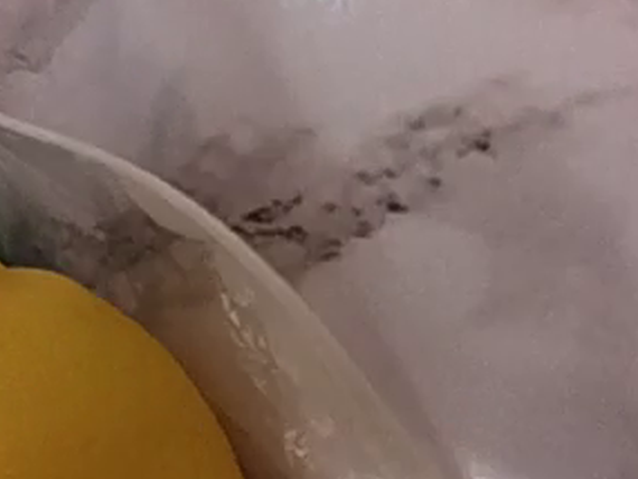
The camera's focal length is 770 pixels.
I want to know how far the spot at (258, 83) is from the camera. 11.4 cm
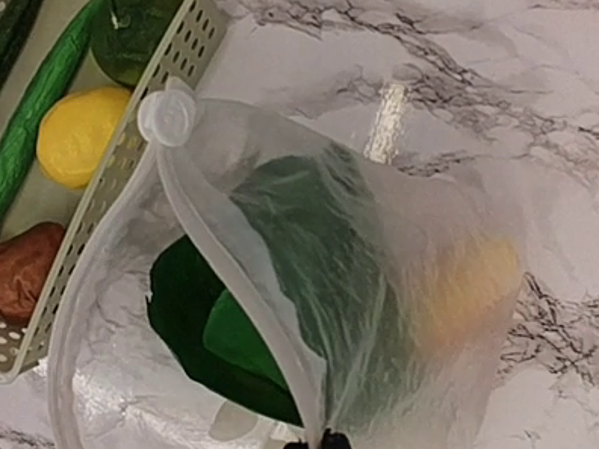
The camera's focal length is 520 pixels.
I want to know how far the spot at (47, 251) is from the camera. 31.8 cm
